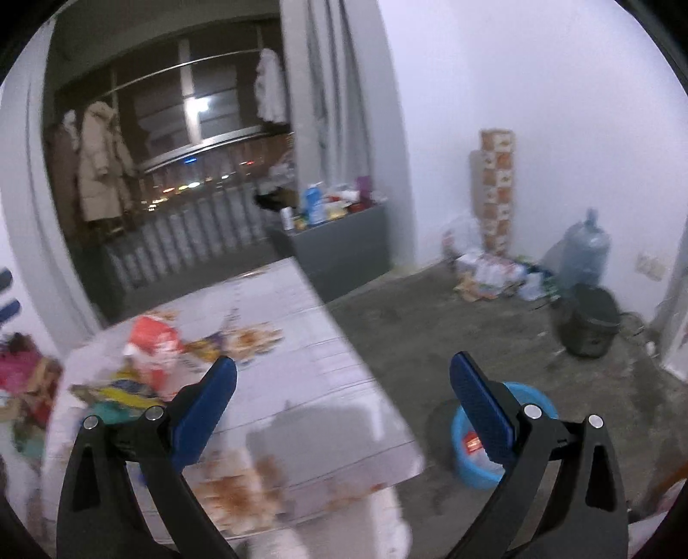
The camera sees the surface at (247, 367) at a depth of 35.0 cm.
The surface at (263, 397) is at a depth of 29.9 cm.
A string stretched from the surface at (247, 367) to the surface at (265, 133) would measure 239.7 cm.
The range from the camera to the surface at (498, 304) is 107.1 cm.
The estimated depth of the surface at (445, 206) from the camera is 139.9 cm.
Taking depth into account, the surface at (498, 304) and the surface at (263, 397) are 113.1 cm apart.
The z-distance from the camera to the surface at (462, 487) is 47.4 cm.
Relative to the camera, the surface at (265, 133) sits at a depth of 210.9 cm.
